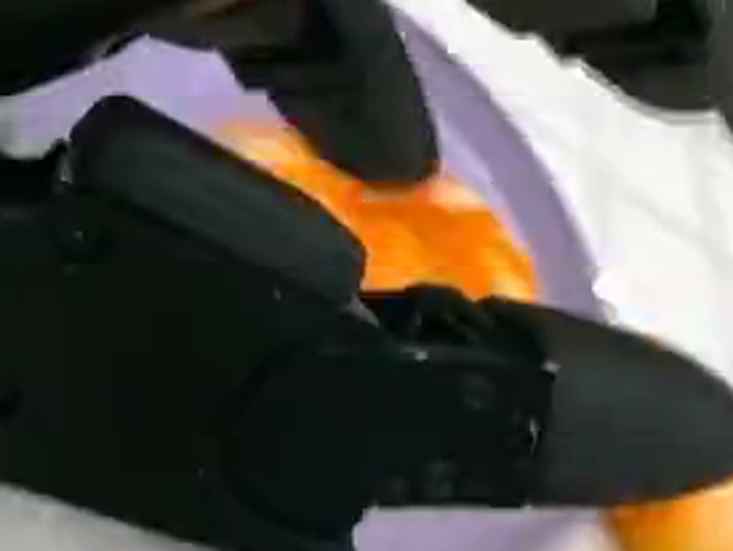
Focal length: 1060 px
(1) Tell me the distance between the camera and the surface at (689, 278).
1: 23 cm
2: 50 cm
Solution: 2
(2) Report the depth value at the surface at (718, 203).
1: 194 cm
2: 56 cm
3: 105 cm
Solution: 2
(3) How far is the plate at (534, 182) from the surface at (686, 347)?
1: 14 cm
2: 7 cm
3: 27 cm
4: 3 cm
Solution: 1
